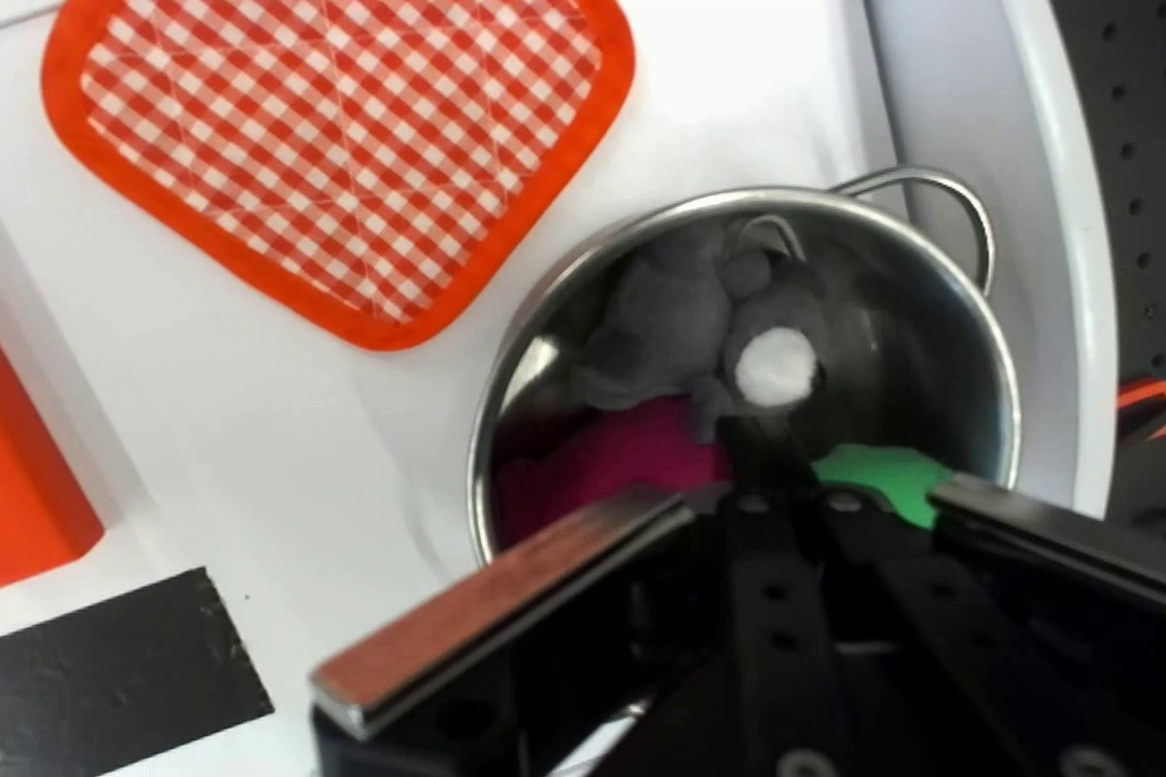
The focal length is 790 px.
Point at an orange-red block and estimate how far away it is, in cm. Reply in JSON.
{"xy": [13, 519], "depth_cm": 19.0}
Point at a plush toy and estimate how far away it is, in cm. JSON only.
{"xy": [709, 332], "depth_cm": 19.2}
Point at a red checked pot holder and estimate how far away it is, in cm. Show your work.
Position in the image: (349, 138)
Opposite edges: (97, 174), (571, 174)
Size in pixels = 571 - 97 = 474 px
Actual size: about 11.1 cm
Distance from the camera = focal length * actual size / size in pixels = 790 * 11.1 / 474 = 18.5 cm
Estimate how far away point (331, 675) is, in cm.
8.9
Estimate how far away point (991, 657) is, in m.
0.085
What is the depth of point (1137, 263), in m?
0.371
